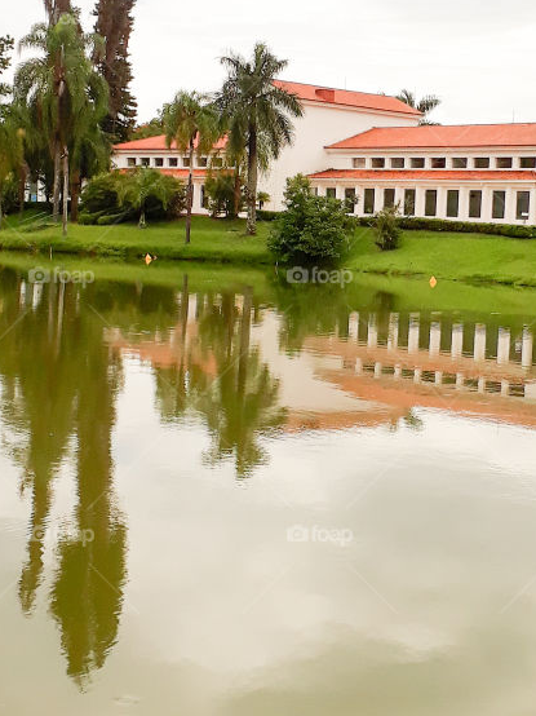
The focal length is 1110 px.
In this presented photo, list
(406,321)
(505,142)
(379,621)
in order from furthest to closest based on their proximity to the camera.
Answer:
(505,142) → (406,321) → (379,621)

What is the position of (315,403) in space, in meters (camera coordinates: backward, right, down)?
(-17.15, 0.73, 0.67)

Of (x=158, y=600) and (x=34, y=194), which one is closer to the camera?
(x=158, y=600)

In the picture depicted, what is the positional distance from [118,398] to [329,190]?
50.0 metres

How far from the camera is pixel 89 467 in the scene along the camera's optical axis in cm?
1232

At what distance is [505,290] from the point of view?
138 ft

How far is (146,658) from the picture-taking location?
7627mm

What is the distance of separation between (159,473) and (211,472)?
59 centimetres

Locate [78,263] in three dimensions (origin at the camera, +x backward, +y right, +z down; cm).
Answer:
(-4751, -811, -410)

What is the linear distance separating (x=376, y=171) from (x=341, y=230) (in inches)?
701

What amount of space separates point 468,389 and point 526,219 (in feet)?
129

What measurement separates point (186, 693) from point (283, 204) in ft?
193

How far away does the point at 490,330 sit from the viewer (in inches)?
1145

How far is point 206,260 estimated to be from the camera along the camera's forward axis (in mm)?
49146

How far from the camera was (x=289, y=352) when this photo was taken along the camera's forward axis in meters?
22.9

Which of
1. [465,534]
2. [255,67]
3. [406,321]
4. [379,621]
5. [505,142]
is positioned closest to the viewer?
[379,621]

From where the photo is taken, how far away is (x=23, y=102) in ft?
172

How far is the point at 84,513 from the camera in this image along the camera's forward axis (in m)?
10.6

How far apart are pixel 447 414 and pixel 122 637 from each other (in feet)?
31.8

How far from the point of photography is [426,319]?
31.1m

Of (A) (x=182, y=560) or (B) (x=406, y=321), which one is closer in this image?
(A) (x=182, y=560)

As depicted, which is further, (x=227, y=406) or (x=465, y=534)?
(x=227, y=406)

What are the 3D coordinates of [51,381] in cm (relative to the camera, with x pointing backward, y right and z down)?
(-1737, -333, 33)
